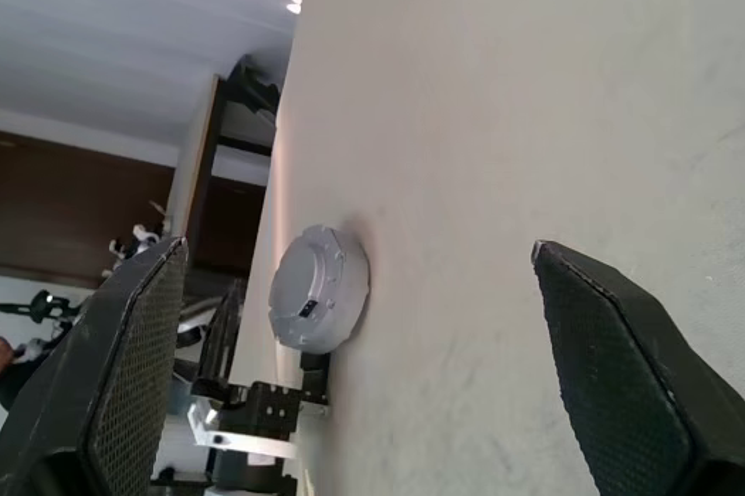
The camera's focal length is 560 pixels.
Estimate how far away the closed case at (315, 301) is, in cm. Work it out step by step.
Real size ≈ 9.0 cm
Endpoints: (296, 349), (344, 229)
Apparent size = √((344 - 296)² + (349 - 229)²) = 129 px
Distance from the camera = focal length · real size / apparent size = 560 · 9.0 / 129 = 39.1 cm
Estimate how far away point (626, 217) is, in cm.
18.6
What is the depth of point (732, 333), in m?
0.15
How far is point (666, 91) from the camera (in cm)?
18.1
